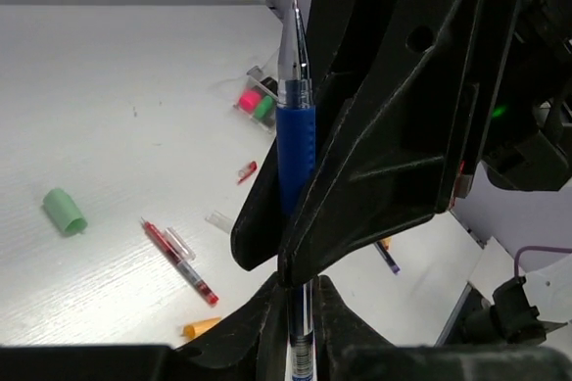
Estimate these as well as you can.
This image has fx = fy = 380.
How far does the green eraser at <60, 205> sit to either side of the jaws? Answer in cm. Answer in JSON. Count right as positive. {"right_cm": -23.6}
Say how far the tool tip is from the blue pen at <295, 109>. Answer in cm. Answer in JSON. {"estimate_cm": 7.4}
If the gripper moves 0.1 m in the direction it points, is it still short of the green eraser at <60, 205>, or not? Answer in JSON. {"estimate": true}
